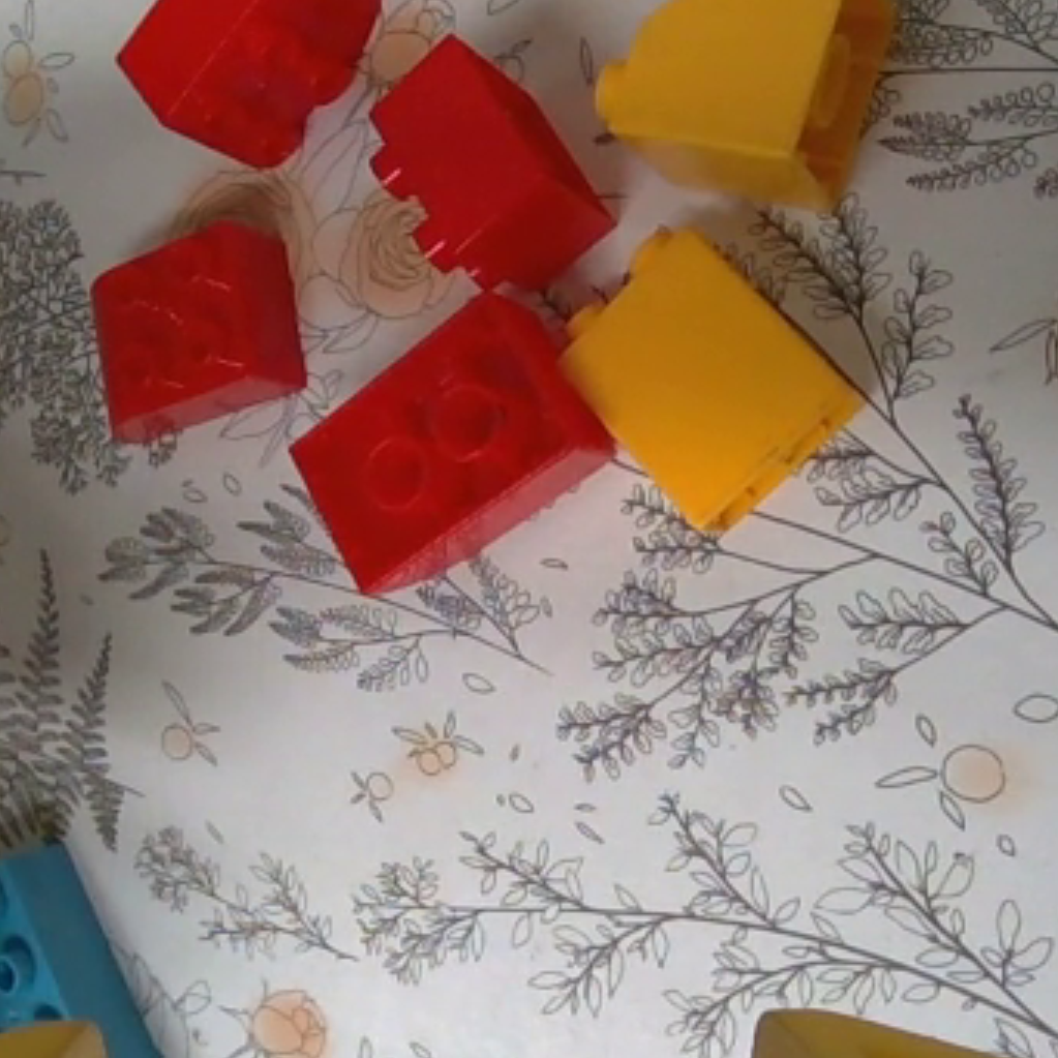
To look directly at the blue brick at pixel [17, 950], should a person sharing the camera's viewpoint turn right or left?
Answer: left
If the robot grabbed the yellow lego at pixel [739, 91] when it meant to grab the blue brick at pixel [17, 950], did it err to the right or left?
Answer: right
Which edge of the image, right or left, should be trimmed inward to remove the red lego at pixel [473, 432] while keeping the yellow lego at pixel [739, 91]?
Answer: left
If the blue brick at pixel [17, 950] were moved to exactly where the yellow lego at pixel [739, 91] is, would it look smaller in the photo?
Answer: no
